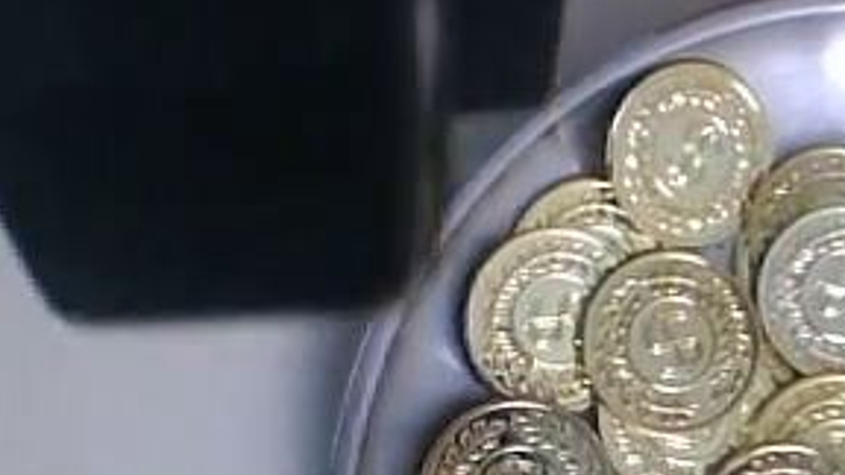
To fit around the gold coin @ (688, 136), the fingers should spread 32 millimetres.
